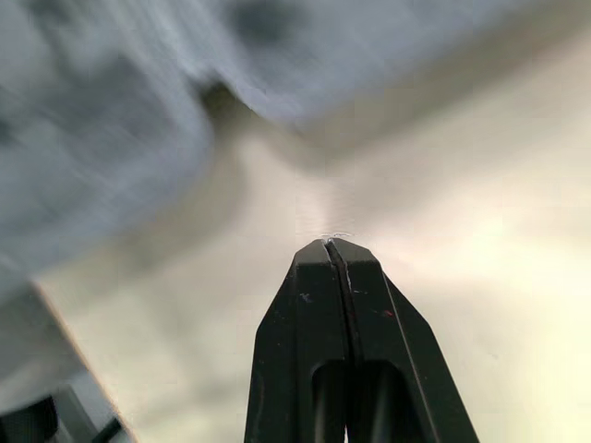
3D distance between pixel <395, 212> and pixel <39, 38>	101 mm.
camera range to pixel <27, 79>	87 mm.
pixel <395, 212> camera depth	104 mm.
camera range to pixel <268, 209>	103 mm.
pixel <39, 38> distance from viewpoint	86 mm.
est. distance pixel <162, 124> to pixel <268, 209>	36 mm.
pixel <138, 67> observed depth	85 mm.
